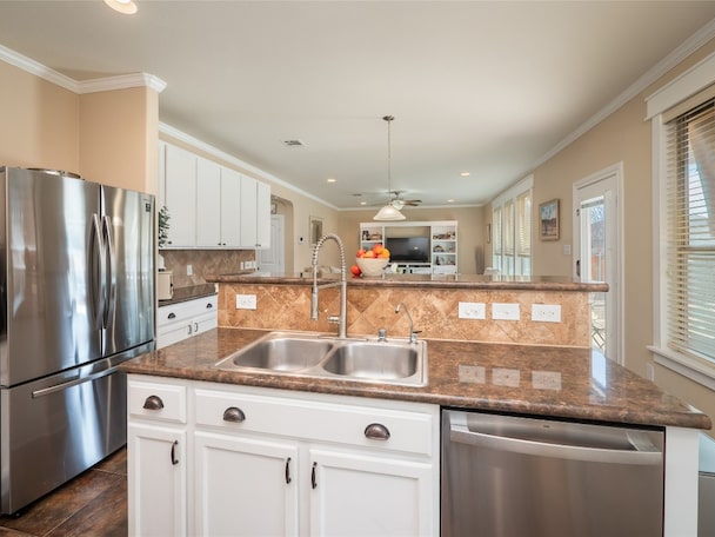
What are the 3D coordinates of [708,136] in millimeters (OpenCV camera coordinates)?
(2039, -768, 2105)

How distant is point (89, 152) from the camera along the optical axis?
2674 mm

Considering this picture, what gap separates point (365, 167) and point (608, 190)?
116 inches

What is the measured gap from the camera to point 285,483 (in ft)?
3.97

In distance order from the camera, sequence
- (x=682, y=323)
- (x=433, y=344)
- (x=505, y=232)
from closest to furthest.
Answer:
(x=433, y=344) → (x=682, y=323) → (x=505, y=232)

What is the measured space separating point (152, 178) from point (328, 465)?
239 centimetres

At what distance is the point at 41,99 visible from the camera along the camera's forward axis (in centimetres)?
243

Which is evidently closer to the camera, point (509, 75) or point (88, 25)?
point (88, 25)

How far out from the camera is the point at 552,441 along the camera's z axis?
1.03 m

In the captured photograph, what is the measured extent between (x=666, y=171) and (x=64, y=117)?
166 inches

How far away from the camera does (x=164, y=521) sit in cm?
133

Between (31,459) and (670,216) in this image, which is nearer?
(31,459)

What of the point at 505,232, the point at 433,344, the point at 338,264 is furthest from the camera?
the point at 338,264

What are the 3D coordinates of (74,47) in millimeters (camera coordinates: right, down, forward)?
(-1706, -1329, 2170)

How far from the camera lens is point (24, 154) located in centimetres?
233

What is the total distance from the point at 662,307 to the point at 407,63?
2.38 metres

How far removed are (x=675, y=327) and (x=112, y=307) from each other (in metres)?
3.57

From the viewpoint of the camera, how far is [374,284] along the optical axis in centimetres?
178

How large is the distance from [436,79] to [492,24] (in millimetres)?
630

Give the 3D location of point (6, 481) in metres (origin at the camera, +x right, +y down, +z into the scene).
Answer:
(-1.68, 1.02, 1.73)

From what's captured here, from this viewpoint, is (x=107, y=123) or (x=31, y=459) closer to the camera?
(x=31, y=459)

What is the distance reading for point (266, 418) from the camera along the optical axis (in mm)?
1223

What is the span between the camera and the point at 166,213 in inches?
118
